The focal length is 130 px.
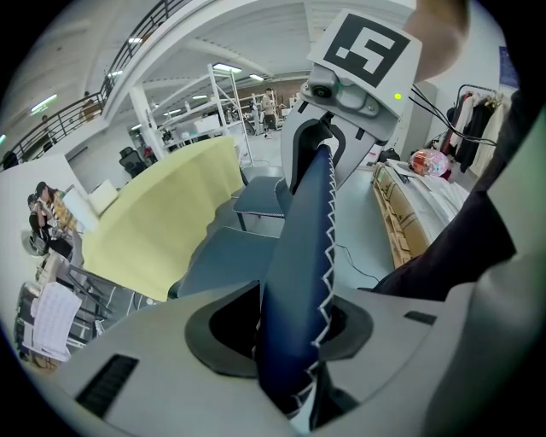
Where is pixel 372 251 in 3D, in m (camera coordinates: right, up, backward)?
(0.794, -0.294, -0.889)

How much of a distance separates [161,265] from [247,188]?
687 mm

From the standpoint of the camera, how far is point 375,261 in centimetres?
82.7

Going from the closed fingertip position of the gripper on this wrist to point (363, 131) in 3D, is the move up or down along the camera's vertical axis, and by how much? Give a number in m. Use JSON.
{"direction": "up", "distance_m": 0.144}

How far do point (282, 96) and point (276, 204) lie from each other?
6.921 meters

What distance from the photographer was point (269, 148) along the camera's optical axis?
3661mm

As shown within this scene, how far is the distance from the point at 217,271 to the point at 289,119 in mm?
582

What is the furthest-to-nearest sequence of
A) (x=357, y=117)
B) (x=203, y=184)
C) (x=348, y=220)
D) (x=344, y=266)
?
(x=348, y=220), (x=344, y=266), (x=203, y=184), (x=357, y=117)

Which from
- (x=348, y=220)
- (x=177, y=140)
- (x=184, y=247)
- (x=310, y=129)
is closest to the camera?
(x=310, y=129)

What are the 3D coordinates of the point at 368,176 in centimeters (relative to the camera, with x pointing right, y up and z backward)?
(137.4, 57.6, -160.4)

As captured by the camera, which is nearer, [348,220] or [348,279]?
[348,279]

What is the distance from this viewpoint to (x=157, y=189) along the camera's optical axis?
45.0cm

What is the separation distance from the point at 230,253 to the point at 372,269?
991 mm

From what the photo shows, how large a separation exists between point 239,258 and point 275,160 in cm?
280.9

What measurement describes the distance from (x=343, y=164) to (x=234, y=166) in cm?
103.7

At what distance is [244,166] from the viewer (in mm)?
2320

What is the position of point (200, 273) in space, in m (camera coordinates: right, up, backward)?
(-0.335, -0.259, -0.499)

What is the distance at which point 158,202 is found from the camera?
46.2 cm

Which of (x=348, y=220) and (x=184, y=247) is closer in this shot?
(x=184, y=247)

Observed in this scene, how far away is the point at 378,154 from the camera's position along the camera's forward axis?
228.5cm

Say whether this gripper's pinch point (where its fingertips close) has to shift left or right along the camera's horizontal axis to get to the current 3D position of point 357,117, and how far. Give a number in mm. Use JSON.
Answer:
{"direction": "right", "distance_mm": 80}

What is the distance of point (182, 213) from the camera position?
59.7 centimetres

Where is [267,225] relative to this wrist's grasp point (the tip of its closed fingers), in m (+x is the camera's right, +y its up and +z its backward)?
(-0.080, -0.043, -1.094)

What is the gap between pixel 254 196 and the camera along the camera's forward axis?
787 millimetres

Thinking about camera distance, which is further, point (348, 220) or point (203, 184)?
point (348, 220)

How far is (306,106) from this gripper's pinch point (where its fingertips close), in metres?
0.186

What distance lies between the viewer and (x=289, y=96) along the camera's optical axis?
15.542 ft
